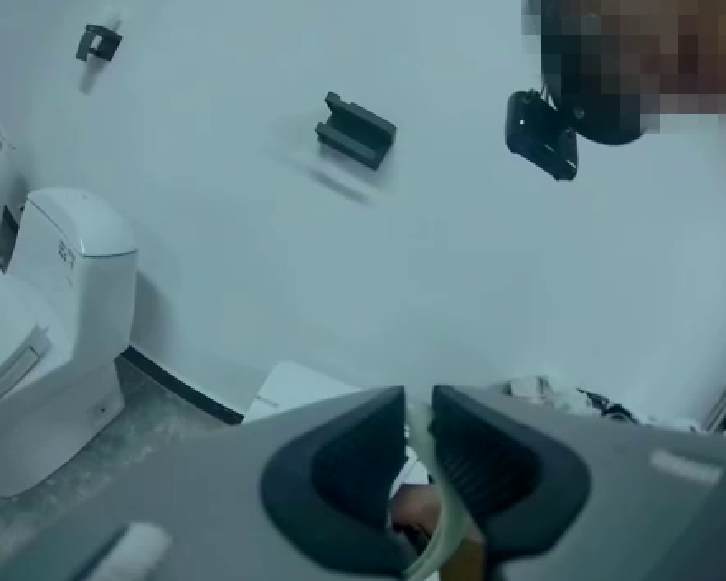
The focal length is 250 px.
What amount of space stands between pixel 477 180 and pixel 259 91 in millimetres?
631

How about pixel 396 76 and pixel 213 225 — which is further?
pixel 213 225

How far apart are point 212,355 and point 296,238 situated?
0.515 metres

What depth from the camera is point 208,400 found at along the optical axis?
87.0cm

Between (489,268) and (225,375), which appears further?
(225,375)

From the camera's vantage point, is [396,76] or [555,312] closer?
[396,76]

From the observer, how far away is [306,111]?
546 mm

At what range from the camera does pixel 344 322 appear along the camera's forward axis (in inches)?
28.07

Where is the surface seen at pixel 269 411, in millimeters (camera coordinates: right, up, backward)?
(-196, -249, -491)

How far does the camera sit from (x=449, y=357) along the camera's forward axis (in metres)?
0.717

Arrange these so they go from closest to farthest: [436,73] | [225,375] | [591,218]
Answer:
[436,73], [591,218], [225,375]

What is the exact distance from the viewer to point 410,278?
2.140 ft

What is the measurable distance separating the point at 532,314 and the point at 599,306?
0.283 metres

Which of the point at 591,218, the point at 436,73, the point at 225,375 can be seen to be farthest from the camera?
the point at 225,375

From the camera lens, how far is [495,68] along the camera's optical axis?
44.2 cm

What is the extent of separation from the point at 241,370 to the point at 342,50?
3.261ft

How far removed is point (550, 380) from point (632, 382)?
565 mm

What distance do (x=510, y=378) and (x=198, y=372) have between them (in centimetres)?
108.6

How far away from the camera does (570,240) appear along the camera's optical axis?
560mm

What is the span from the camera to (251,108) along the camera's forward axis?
21.81 inches

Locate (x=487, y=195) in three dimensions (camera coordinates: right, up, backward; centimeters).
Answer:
(31.8, 24.6, -55.7)

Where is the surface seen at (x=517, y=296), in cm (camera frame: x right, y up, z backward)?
(44.5, -2.4, -63.3)

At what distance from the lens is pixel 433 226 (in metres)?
0.602
